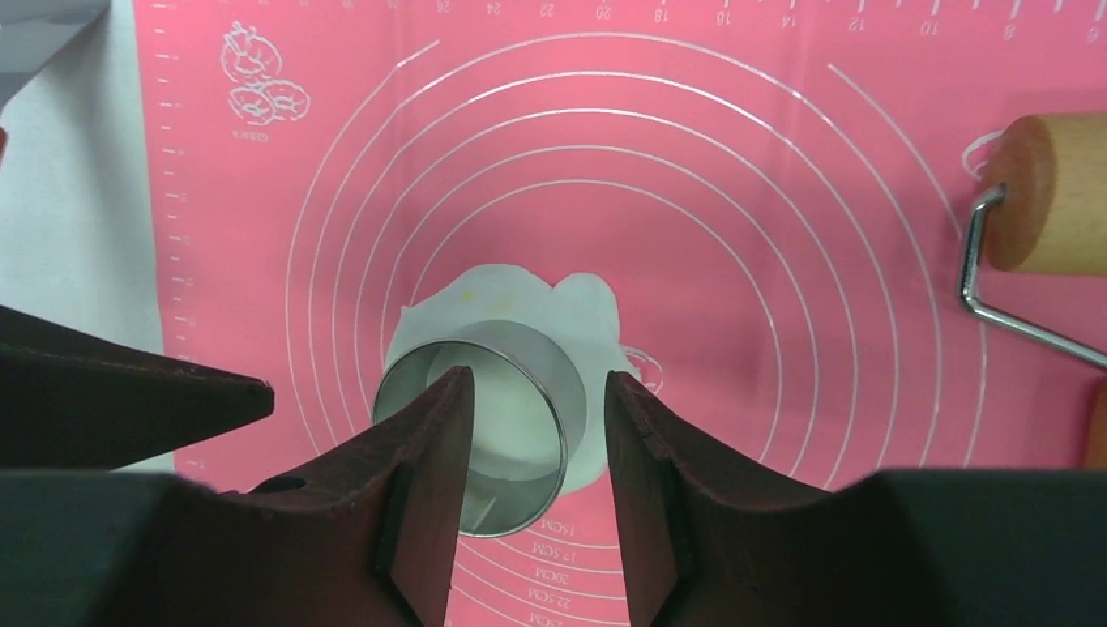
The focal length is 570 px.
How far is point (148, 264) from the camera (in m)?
0.266
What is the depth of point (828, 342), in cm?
18.6
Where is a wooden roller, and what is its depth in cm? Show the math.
Location: (1047, 227)
Opposite edges: (1044, 115), (1044, 272)
Size in the image = 272 − 115 = 157 px
True size ≈ 3.7 cm
Distance = focal length × true size ÷ size in the image = 570 × 3.7 ÷ 157 = 13.4 cm
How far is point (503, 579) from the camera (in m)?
0.247
